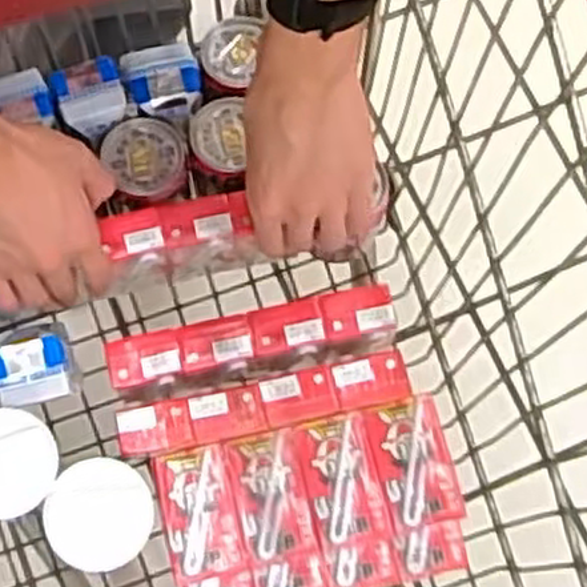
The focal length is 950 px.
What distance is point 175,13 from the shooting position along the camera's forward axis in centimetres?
114.2

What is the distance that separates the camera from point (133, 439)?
633 mm

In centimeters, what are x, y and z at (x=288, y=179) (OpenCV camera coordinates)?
(-0.3, -7.0, 58.2)

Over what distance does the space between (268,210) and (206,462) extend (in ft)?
0.592

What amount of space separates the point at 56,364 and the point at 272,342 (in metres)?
0.145

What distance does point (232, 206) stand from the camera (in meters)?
0.666

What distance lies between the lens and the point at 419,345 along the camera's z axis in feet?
2.358

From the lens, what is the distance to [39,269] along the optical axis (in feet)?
1.895

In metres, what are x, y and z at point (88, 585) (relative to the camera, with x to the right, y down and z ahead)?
(-0.149, 0.212, 0.694)

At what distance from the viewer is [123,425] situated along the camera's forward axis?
635 millimetres

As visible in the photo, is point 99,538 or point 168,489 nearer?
point 99,538

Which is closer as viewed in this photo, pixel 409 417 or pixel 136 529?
pixel 136 529

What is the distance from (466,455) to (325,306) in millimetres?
153

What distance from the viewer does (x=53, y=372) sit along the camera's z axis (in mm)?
618

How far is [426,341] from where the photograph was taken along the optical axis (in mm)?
716

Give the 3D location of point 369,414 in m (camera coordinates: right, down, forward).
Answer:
(0.051, 0.082, 0.656)

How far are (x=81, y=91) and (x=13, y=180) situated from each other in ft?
0.486

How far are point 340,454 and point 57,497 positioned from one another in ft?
0.622

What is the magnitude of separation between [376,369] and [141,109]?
0.245m

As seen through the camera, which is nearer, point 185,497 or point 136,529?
point 136,529

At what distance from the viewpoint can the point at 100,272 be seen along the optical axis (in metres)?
0.631
